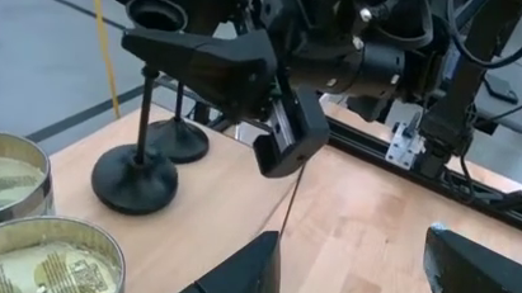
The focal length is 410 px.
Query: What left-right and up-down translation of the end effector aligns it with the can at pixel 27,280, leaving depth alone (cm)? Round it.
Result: Left by 15 centimeters; down by 6 centimeters
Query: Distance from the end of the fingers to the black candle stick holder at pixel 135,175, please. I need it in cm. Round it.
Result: 28 centimeters
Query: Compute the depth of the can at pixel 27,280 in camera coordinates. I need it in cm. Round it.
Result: 20 centimeters
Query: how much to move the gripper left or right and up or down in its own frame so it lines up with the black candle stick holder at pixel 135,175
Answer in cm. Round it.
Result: Left by 16 centimeters; down by 6 centimeters
